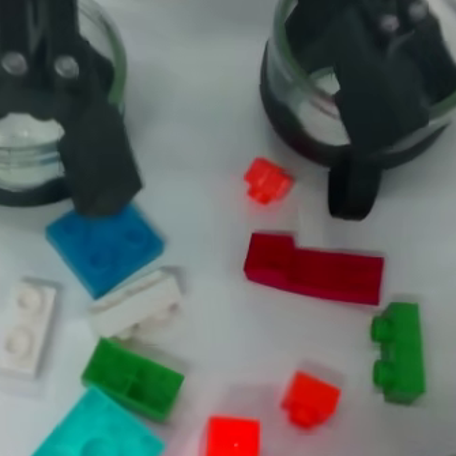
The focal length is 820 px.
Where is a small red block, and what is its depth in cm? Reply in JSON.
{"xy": [311, 400], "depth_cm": 27.3}
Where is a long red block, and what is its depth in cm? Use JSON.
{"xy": [232, 437], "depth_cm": 25.1}
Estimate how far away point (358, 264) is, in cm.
29.6
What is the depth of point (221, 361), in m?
0.29
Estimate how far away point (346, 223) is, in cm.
31.5
